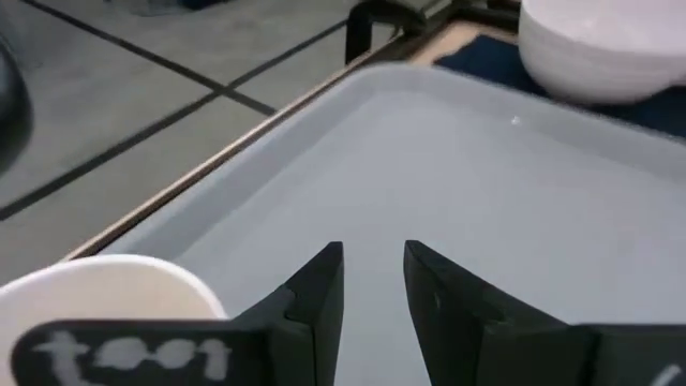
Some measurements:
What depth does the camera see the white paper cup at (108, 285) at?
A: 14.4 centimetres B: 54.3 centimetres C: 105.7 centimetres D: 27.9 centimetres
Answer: A
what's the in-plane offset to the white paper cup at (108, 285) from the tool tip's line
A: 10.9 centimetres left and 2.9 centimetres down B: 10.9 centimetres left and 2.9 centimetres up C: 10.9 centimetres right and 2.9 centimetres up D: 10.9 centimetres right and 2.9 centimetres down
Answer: A
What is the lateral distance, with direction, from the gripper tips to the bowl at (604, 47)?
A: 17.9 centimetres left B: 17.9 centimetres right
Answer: B
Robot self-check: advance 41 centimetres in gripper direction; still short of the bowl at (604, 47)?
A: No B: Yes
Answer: A
